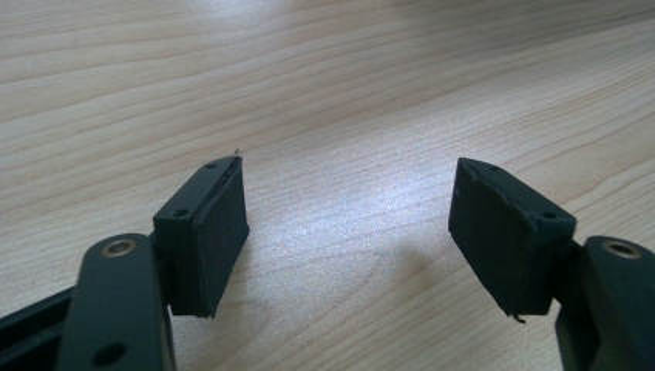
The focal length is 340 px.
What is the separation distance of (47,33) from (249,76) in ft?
0.289

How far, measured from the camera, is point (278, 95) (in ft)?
0.460

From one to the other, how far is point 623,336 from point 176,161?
123mm

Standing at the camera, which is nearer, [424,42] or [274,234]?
[274,234]

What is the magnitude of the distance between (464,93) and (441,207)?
6.4 centimetres

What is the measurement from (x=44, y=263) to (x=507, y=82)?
197 millimetres

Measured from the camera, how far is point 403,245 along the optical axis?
113 mm

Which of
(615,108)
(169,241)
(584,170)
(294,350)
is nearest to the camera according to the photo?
(169,241)

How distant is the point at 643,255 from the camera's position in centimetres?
6.2

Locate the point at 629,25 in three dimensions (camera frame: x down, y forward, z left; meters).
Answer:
(-0.096, 0.201, -0.184)

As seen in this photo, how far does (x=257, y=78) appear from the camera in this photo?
0.470ft

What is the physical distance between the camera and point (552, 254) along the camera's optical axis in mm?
69

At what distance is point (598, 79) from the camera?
6.78 inches

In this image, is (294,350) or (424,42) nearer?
(294,350)

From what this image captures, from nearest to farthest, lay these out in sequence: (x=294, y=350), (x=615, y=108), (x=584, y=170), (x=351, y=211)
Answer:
1. (x=294, y=350)
2. (x=351, y=211)
3. (x=584, y=170)
4. (x=615, y=108)

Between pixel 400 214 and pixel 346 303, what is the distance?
37 millimetres

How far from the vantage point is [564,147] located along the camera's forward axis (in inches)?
5.70

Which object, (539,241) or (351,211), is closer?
(539,241)

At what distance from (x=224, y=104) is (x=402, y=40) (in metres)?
0.095

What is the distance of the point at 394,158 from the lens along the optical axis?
5.16 inches

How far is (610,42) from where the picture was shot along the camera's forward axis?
190 millimetres

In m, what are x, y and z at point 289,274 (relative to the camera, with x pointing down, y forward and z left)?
(0.028, 0.104, 0.011)

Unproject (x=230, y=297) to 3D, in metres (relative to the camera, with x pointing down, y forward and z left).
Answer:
(0.033, 0.099, 0.028)
